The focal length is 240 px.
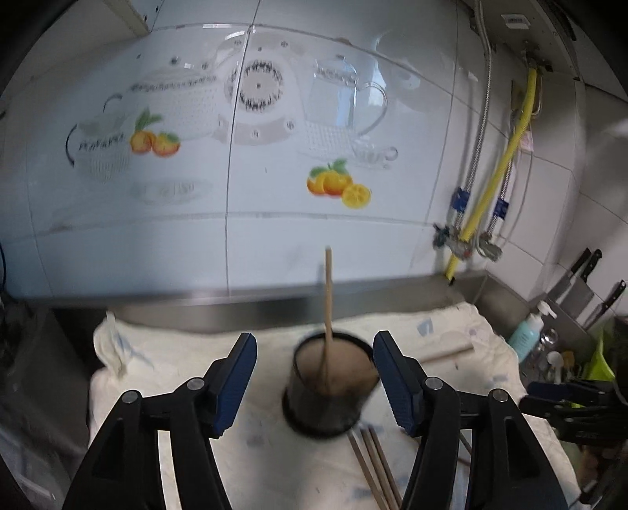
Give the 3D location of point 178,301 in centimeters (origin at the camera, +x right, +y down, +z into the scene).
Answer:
(-18.4, 4.0, 29.1)

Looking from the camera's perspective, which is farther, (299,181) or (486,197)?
(486,197)

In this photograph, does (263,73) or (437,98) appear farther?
(437,98)

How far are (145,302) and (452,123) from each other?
561 millimetres

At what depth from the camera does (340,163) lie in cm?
29.6

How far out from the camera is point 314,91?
0.234 metres

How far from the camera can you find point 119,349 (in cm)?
25.8

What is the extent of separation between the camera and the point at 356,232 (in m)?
0.364

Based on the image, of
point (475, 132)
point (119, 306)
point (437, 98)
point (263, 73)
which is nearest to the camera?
point (263, 73)

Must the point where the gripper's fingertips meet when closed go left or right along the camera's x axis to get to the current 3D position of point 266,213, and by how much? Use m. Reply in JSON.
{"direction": "left", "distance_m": 0.061}

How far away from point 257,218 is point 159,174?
5.49 inches

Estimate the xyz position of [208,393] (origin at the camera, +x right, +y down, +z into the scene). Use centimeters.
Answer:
(-3.7, 4.2, 7.1)

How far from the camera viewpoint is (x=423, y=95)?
0.272m

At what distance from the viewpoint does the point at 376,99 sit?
26.0cm

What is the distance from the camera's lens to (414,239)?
1.353ft

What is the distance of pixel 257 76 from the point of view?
20.3 cm

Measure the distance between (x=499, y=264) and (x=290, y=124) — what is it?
0.627m

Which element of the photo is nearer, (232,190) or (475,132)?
(232,190)

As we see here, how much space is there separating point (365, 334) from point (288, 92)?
1.303 ft

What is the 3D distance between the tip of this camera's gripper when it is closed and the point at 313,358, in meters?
0.165

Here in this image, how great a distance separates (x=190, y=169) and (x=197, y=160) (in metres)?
0.014

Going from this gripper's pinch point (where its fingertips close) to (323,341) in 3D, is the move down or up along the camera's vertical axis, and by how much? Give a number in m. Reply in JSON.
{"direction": "down", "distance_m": 0.051}

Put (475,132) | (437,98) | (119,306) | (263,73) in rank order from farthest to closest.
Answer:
(475,132) → (437,98) → (119,306) → (263,73)

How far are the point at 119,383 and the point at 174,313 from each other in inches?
6.24

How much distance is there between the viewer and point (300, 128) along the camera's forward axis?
10.07 inches

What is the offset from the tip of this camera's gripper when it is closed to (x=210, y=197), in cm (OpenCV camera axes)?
(-12.4, -12.5, 13.3)

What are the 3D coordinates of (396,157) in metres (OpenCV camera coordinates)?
(0.122, -0.170, 0.317)
